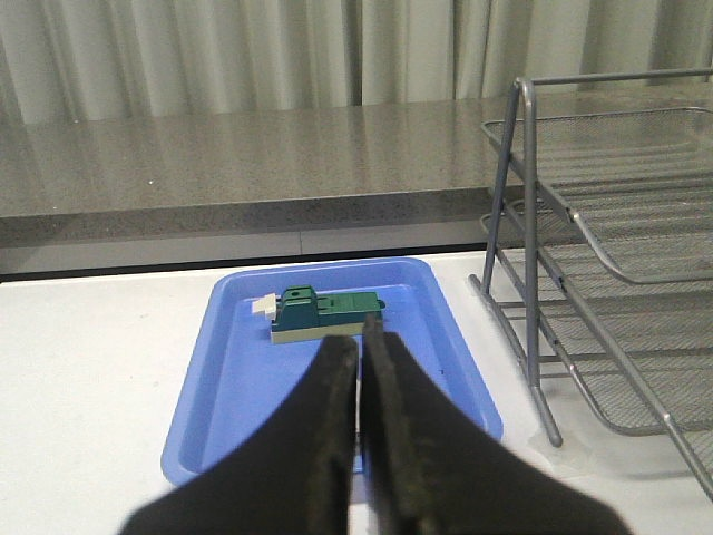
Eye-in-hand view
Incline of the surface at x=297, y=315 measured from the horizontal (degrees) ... 87 degrees
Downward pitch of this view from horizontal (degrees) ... 28 degrees
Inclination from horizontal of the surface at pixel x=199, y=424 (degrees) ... 64 degrees
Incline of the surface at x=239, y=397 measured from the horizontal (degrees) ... 2 degrees
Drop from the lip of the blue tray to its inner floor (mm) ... 29mm
